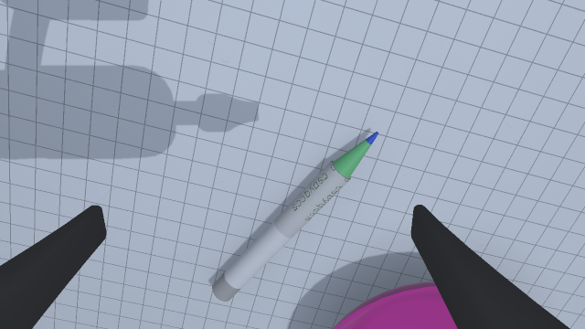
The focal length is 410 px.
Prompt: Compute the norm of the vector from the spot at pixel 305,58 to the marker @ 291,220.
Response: ~0.092 m

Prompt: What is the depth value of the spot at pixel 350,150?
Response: ~0.232 m

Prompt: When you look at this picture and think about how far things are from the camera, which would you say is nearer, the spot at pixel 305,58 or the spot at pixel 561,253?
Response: The spot at pixel 305,58

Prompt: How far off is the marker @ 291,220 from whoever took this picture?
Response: ~0.243 m

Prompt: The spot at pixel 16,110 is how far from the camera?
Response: ~0.232 m

